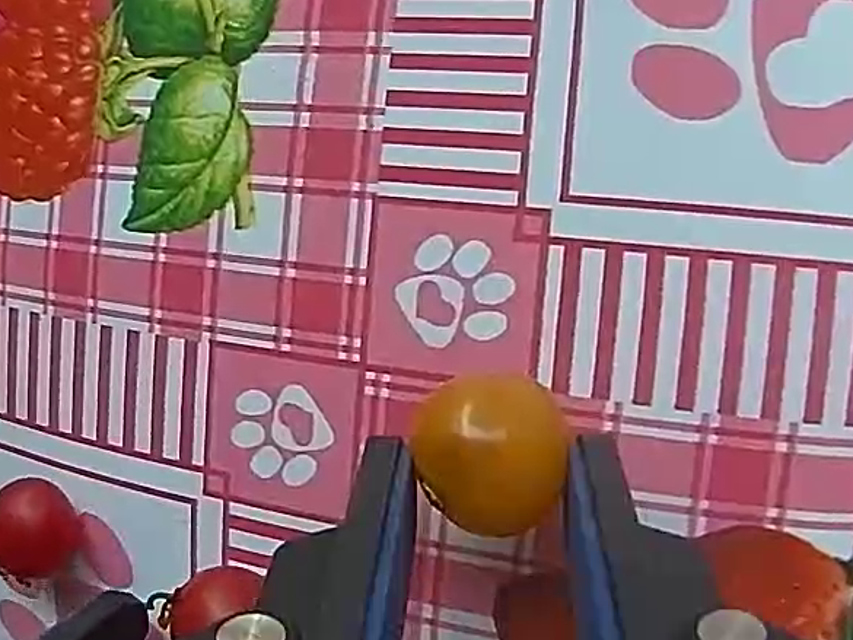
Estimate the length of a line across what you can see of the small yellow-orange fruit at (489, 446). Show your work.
True span ≈ 2.2 cm
Endpoints: (474, 534), (502, 373)
Apparent span = √((502 − 474)² + (534 − 373)²) = 163 px
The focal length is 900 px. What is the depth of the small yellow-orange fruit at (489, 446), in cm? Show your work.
Depth = focal length × true span ÷ apparent span = 900 × 2.2 ÷ 163 = 12.1 cm
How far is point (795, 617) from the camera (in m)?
0.128
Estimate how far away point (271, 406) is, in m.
0.154
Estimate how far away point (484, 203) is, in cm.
14.5
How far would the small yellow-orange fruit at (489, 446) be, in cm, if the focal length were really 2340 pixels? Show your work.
Depth = focal length × true span ÷ apparent span = 2340 × 2.2 ÷ 163 = 31.6 cm
